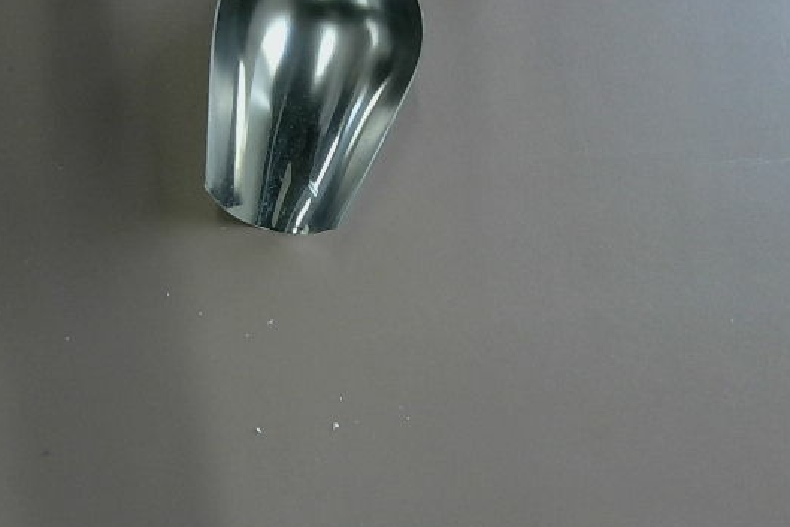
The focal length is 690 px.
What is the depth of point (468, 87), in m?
0.362
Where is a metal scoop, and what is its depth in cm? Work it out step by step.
Pixel: (315, 42)
Edges: (213, 28), (420, 44)
Apparent size = √((420 - 213)² + (44 - 28)²) = 208 px
True size ≈ 9.6 cm
Distance from the camera = focal length × true size / apparent size = 690 × 9.6 / 208 = 31.8 cm
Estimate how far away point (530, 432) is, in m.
0.362
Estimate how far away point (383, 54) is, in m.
0.329
